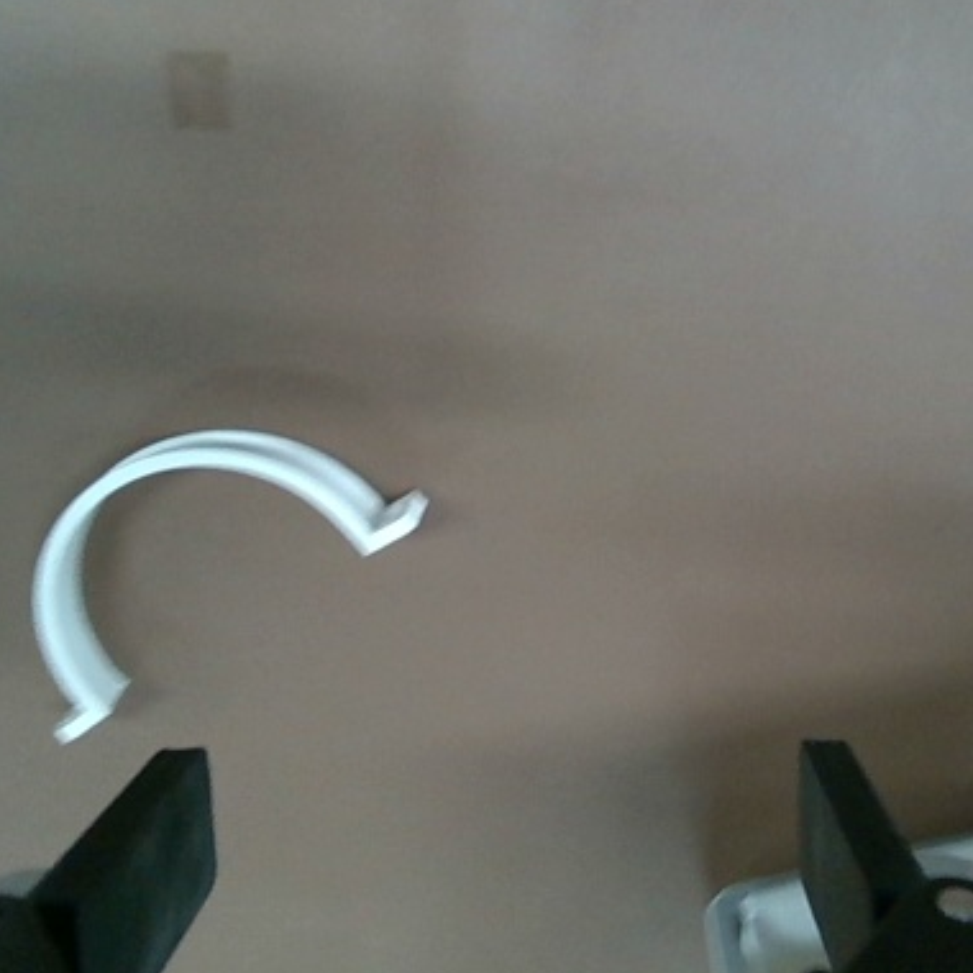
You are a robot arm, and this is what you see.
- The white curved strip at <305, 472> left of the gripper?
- yep
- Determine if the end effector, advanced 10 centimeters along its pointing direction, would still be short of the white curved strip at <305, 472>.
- yep
